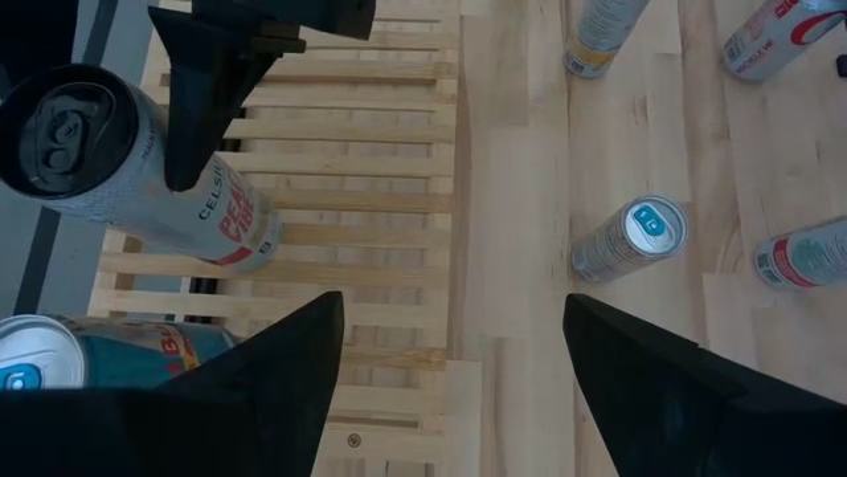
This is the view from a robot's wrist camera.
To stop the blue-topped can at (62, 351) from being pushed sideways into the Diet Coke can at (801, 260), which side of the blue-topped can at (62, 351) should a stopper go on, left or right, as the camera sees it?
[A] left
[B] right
[B] right
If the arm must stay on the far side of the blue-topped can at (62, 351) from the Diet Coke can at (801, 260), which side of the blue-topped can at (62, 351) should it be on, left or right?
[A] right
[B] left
[B] left
